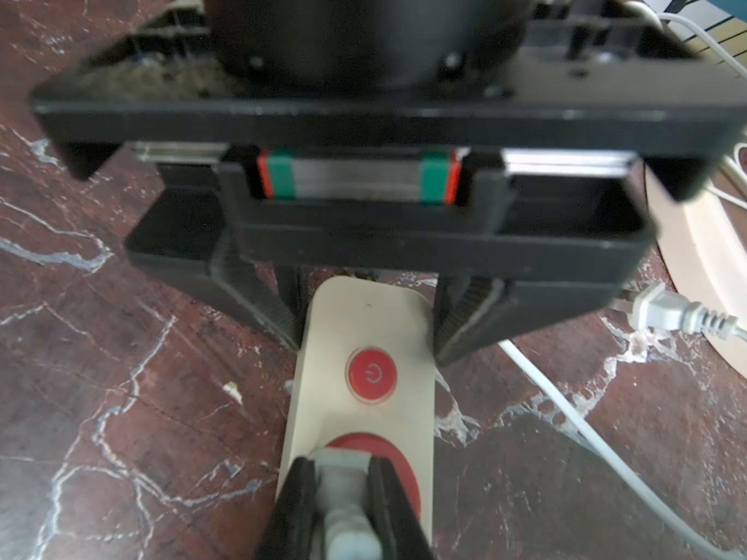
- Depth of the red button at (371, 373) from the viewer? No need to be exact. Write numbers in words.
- Twelve centimetres.
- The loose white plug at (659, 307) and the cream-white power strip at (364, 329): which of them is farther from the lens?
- The loose white plug.
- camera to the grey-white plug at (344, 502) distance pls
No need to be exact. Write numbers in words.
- Eight centimetres.
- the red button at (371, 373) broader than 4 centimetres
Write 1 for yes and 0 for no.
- 0
